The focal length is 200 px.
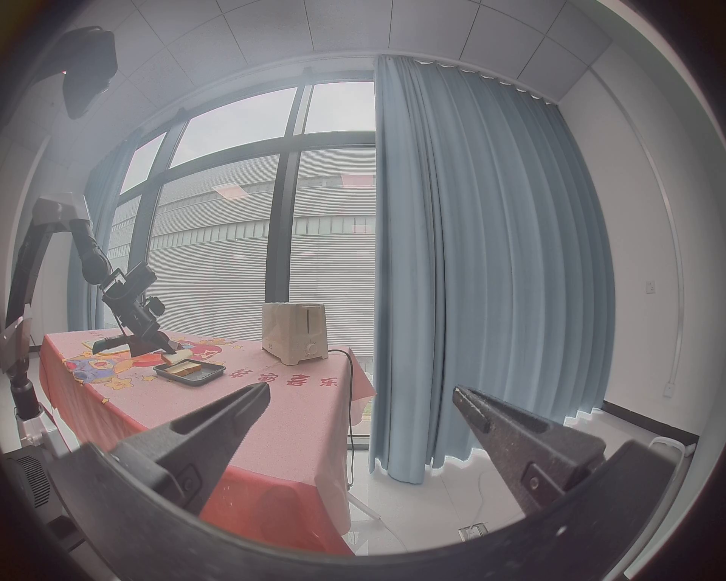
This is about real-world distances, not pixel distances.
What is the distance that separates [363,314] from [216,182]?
1.433 metres

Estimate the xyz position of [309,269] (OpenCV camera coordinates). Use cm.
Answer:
(-29.3, -11.9, 108.6)

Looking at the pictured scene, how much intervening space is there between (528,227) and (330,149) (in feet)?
4.288

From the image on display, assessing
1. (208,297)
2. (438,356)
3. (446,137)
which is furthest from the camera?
(208,297)

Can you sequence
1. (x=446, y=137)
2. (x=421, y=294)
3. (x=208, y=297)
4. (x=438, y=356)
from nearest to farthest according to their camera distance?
(x=421, y=294)
(x=438, y=356)
(x=446, y=137)
(x=208, y=297)

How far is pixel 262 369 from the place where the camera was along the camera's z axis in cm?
43.6

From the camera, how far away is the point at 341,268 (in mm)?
1077

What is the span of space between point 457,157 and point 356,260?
0.836 meters

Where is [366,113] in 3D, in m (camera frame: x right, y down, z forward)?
(0.038, -1.263, 1.117)

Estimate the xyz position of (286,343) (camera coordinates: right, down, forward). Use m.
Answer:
(-0.196, 0.140, 0.491)

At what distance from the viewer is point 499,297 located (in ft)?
2.916

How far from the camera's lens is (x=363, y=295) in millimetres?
1063

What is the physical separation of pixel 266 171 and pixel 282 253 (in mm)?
628

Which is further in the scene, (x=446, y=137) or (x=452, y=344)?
(x=446, y=137)

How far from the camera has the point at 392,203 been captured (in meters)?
0.880

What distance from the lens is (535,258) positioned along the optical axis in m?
0.888

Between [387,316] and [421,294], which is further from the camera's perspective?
[387,316]

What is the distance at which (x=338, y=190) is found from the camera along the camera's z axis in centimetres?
110.2

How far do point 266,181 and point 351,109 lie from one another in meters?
0.818

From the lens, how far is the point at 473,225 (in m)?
0.899

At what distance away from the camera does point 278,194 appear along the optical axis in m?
1.050

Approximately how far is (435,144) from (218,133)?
176.2 centimetres

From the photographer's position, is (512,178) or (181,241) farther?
(181,241)
